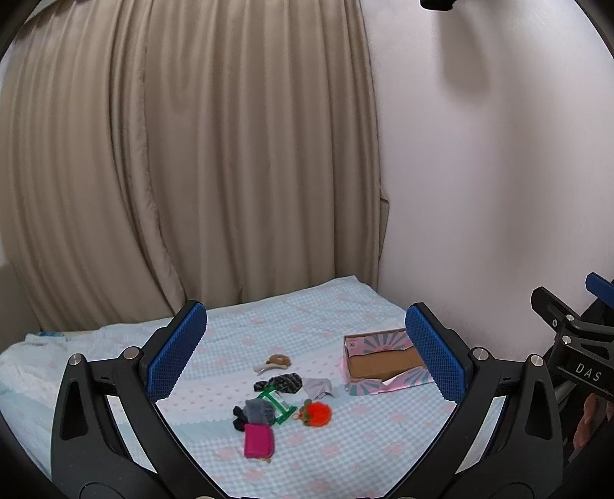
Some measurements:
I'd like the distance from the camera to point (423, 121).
~79 cm

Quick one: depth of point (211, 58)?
~70 cm

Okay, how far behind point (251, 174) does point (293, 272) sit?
~21 cm

